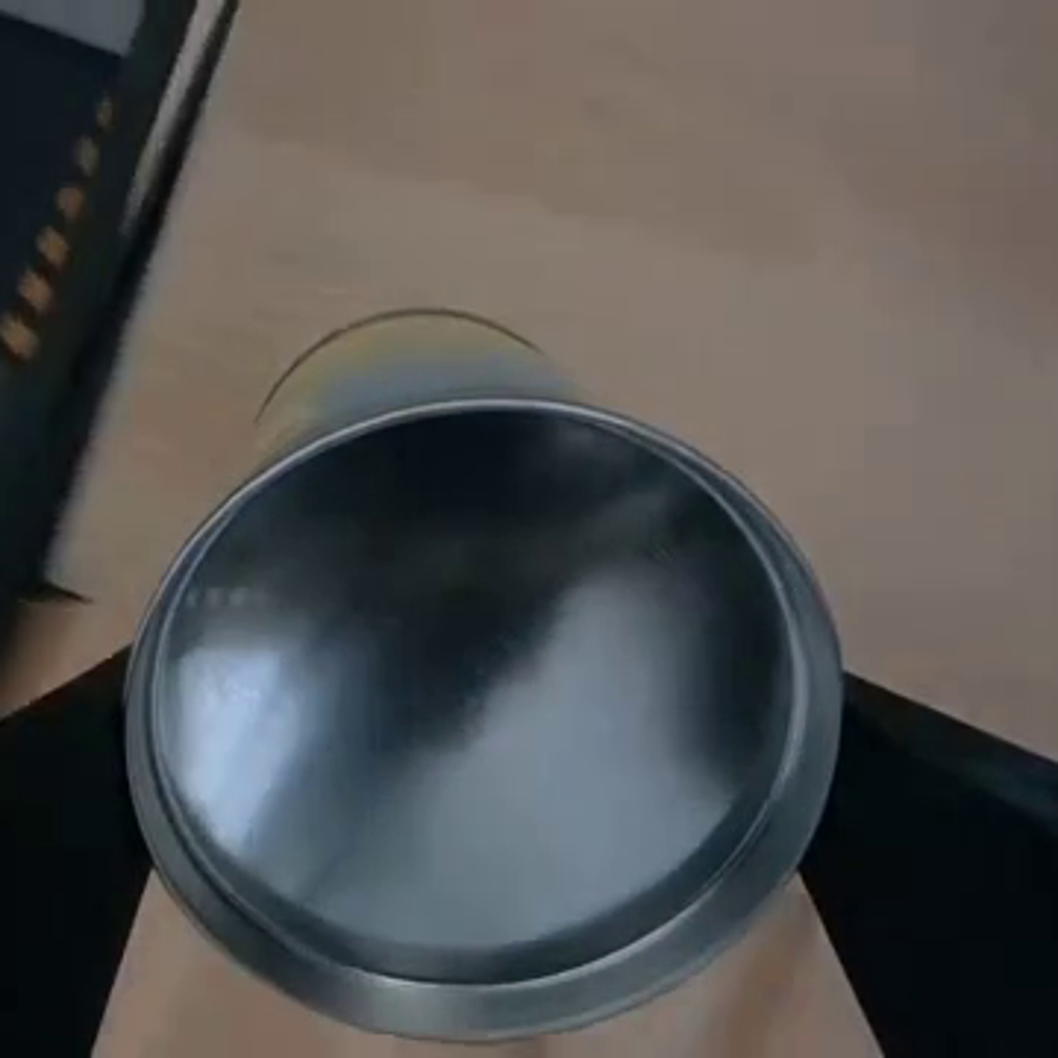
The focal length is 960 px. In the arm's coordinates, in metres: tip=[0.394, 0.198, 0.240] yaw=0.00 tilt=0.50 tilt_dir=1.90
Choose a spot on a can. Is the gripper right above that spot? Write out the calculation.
Can: pixel (483, 721)
Spot straight below the gripper: (488, 704)
Error right in the picture ≈ 0.001 m
Error up in the picture ≈ 0.000 m
Picture right, in the arm's axes = (cos(yaw), sin(yaw)) = (cos(0.00), sin(0.00)) = (1.000, 0.000)
Picture up, in the arm's axes = (-sin(yaw), cos(yaw)) = (0.000, 1.000)
Move = error right × picture right + error up × picture up = 0.001 × (1.000, 0.000) + 0.000 × (0.000, 1.000) = (0.001, 0.000) m
Goal = tip + move = (0.394, 0.198) + (0.001, 0.000) = (0.395, 0.198) m
Length of the move = √(0.001² + 0.000²) = 0.001 m
Lined up (within 0.02 m)? 0.001 < 0.02, so yes
